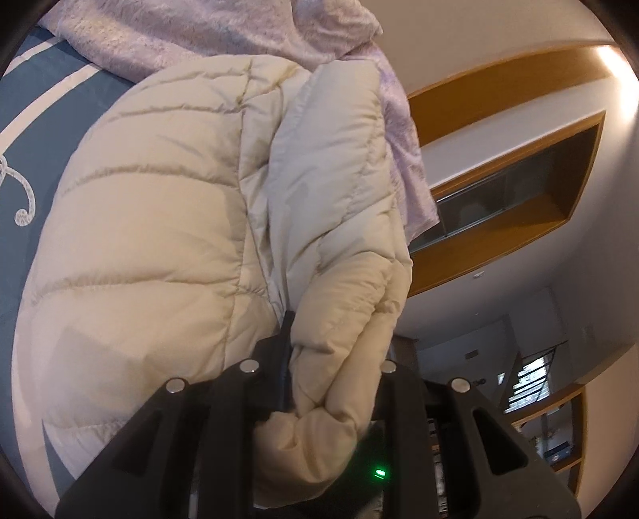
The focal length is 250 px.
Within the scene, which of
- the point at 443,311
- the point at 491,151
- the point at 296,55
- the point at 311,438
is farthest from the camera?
the point at 443,311

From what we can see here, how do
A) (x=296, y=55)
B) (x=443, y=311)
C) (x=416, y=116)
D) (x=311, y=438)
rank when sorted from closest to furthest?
(x=311, y=438) < (x=296, y=55) < (x=416, y=116) < (x=443, y=311)

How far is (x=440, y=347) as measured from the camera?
3.86 meters

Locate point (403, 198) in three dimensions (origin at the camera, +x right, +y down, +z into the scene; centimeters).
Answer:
(19.1, -14.1, 51.7)

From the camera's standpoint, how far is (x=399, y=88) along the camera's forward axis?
1.209 ft

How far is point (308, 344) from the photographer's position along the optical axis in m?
0.07

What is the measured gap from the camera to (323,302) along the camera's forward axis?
0.08 meters

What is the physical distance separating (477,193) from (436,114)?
97.6 cm

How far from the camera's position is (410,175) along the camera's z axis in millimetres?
505

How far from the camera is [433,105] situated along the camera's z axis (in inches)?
18.54

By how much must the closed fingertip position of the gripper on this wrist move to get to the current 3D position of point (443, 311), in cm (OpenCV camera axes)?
(119.1, 44.2, 199.0)

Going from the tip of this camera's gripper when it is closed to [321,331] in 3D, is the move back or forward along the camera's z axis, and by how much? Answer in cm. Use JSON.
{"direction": "back", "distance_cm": 5.6}

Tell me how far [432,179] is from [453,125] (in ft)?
0.71

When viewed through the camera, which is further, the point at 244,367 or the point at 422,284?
the point at 422,284

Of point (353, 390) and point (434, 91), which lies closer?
point (353, 390)

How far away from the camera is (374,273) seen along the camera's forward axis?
88 millimetres

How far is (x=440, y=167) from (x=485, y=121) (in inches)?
8.70

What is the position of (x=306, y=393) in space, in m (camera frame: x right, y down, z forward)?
(-0.004, 0.041, 0.069)

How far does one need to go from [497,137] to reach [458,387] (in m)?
0.81

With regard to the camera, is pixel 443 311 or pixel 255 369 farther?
pixel 443 311

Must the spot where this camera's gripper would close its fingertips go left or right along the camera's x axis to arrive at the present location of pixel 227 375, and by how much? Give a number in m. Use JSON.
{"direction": "left", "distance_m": 0.029}

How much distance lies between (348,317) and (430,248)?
1805 millimetres

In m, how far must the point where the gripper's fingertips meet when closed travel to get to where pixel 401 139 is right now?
0.45

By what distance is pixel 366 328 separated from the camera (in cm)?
8.3

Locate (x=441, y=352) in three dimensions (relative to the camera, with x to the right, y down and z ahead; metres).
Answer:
(2.192, 1.620, 3.825)

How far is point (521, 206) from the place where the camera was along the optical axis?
4.132 ft

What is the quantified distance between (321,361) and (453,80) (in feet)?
2.14
